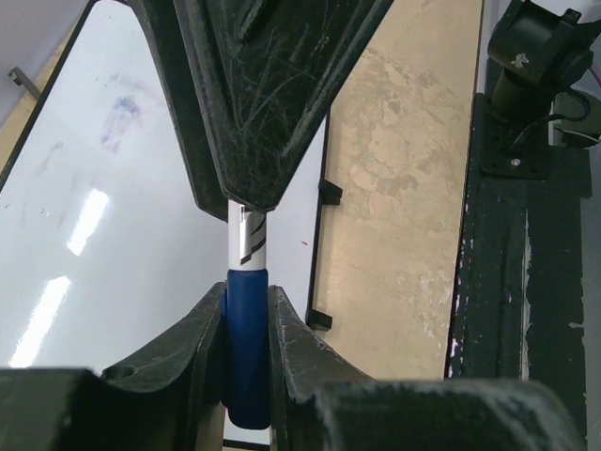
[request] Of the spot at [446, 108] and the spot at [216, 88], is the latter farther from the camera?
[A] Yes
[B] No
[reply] B
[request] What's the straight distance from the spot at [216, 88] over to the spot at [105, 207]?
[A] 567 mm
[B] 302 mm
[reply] B
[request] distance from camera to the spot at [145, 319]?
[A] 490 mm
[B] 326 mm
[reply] B
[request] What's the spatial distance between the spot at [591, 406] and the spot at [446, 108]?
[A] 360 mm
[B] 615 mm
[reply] A
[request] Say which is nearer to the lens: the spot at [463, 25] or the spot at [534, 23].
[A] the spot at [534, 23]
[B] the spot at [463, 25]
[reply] A
